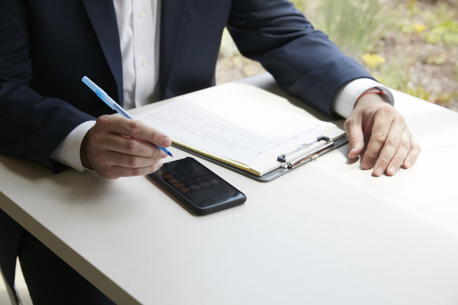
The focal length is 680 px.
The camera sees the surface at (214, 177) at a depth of 32.5 in.
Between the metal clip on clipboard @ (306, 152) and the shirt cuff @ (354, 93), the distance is 6.6 in.
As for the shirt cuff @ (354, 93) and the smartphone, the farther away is the shirt cuff.
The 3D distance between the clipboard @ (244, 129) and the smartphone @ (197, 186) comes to 5.9 in.
